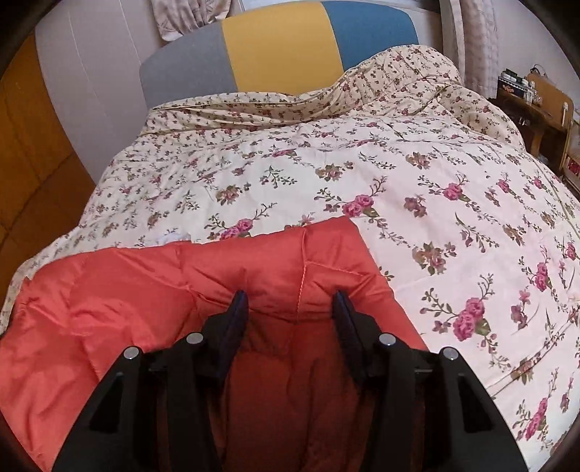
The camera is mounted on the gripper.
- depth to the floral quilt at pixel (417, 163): 196 millimeters
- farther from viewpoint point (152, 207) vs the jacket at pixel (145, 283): Point (152, 207)
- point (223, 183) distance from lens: 235 millimeters
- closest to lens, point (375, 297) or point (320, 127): Point (375, 297)
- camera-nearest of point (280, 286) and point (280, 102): Point (280, 286)
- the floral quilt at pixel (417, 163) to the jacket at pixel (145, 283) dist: 263 millimeters
